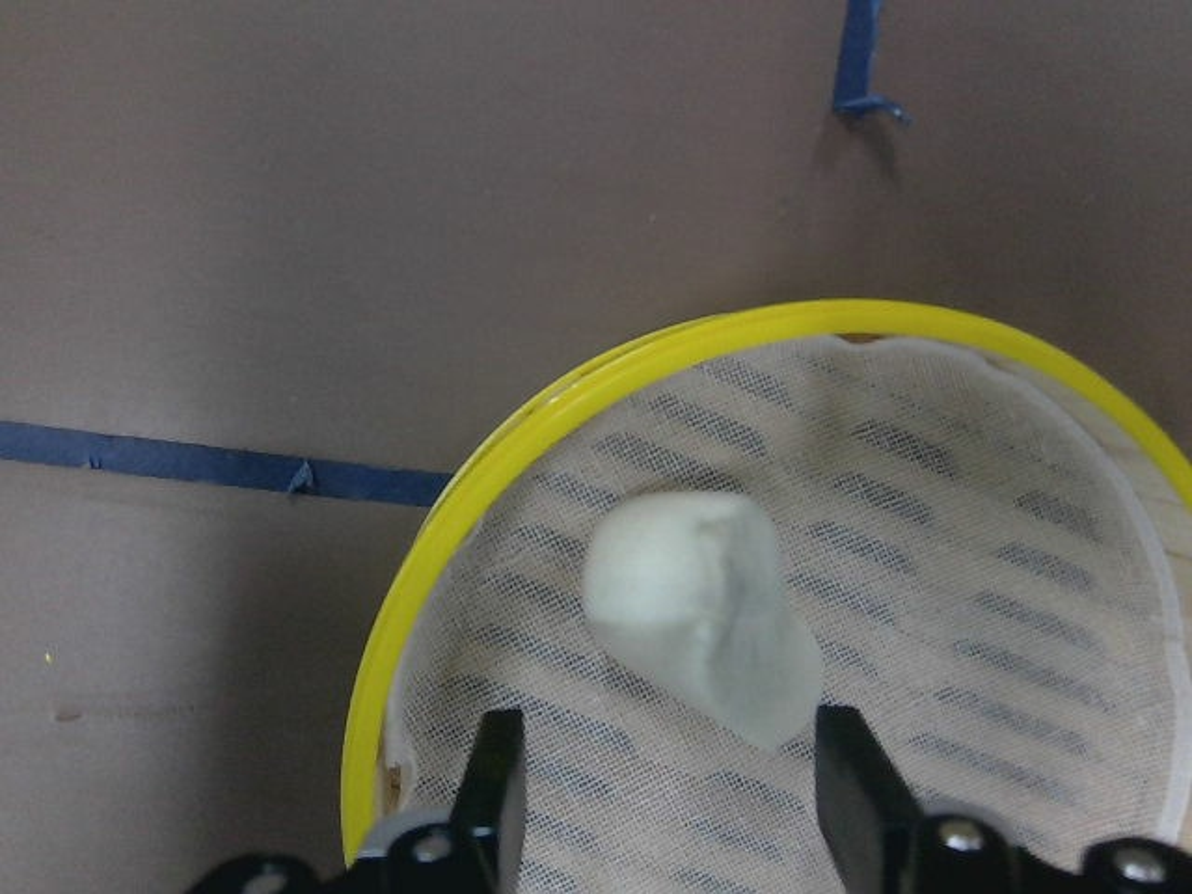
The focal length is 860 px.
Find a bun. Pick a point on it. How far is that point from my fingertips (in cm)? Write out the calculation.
Where the fingertips would meet: pixel (668, 760), depth ≈ 16.0 cm
Bun: pixel (701, 615), depth ≈ 21.2 cm
Forward = object depth - fingertip depth = 21.2 - 16.0 = 5.2 cm
Right of the fingertips ≈ 1.2 cm
Down from the fingertips ≈ -1.7 cm
Distance = √(forward² + right² + down²) = √(5.2² + 1.2² + (-1.7)²) = 5.6 cm
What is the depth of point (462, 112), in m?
0.235
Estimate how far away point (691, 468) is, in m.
0.219
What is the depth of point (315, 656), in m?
0.241
